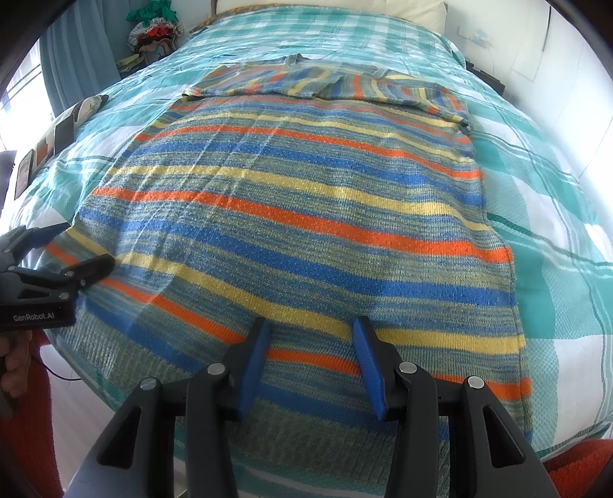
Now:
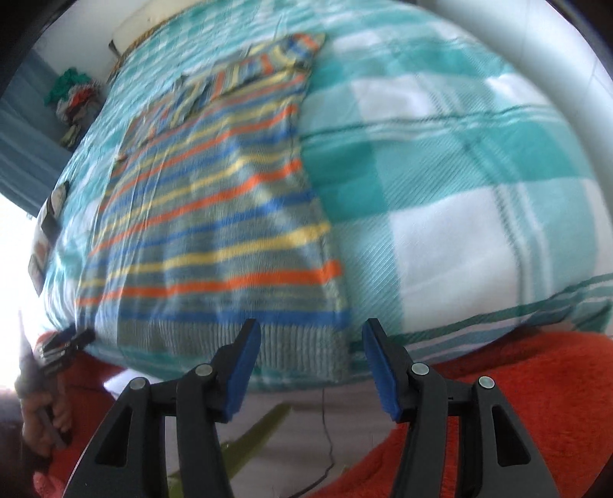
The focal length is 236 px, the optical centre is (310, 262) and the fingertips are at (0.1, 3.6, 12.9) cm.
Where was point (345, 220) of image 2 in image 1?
[534, 337]
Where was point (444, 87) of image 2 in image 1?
[570, 223]
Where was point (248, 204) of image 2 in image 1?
[444, 278]
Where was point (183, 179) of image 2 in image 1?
[321, 168]
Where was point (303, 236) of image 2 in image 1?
[507, 344]
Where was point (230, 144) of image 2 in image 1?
[406, 169]
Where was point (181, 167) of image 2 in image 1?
[314, 152]
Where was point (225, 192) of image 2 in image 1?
[406, 237]
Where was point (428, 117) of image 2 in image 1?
[564, 250]
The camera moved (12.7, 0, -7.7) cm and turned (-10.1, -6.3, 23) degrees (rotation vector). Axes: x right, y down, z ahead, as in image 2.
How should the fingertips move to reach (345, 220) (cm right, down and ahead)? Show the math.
In image 1: (534, 337)
Lens distortion: too large to triangulate
Depth: about 15.1 cm
Right of the camera = (x - centre x) * depth / focal length = (345 - 310) * 15.1 / 236 = 2.2 cm
Down from the camera = (y - centre y) * depth / focal length = (220 - 262) * 15.1 / 236 = -2.7 cm
Offset = (right, down, depth) - fingertips = (2.2, -2.7, 15.1) - (0.1, 3.6, 12.9) = (2.1, -6.3, 2.2) cm
If I closed now, would that point be between the fingertips? no
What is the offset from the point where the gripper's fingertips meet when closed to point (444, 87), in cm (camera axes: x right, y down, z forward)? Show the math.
In image 1: (570, 223)
Lens distortion: too large to triangulate
Depth: about 16.2 cm
Right of the camera: about 13.9 cm
Down from the camera: about -18.1 cm
Offset = (right, down, depth) - fingertips = (13.9, -18.1, 16.2) - (0.1, 3.6, 12.9) = (13.8, -21.7, 3.3) cm
If I closed now, would that point be between the fingertips? no
